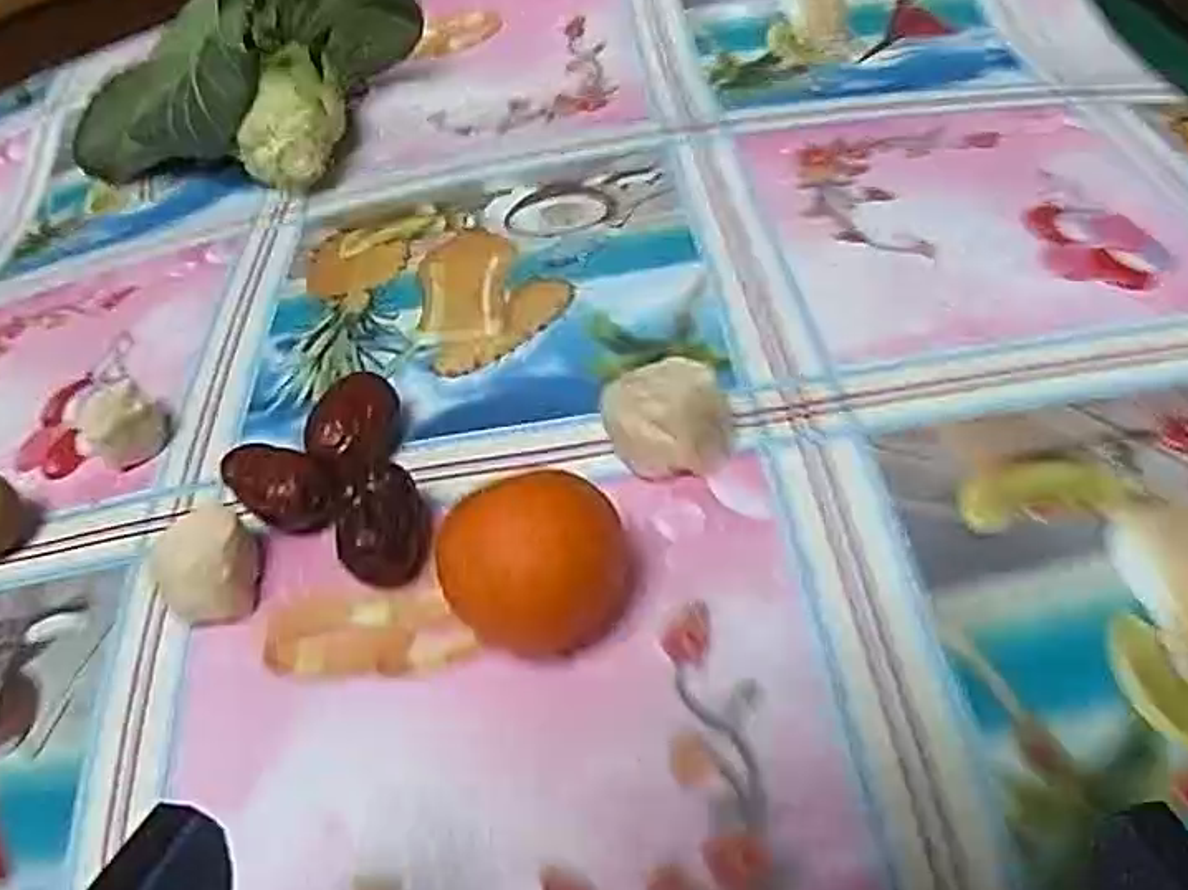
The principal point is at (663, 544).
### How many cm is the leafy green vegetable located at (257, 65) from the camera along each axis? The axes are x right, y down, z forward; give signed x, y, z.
(-13.4, -15.5, 29.9)

